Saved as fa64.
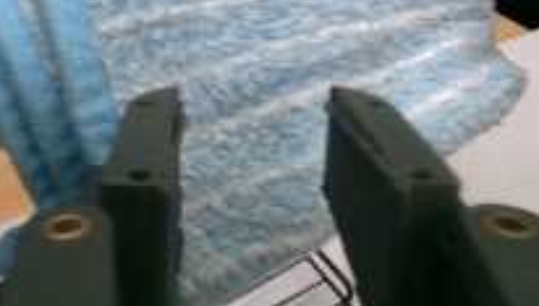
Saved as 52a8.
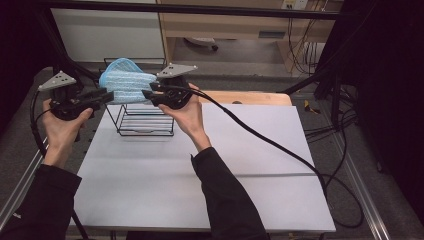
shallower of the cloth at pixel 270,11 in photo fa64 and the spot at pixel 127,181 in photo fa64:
the spot at pixel 127,181 in photo fa64
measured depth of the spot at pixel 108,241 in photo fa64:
6.5 cm
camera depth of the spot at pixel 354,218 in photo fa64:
9.2 cm
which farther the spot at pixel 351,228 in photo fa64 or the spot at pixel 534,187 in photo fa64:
the spot at pixel 534,187 in photo fa64
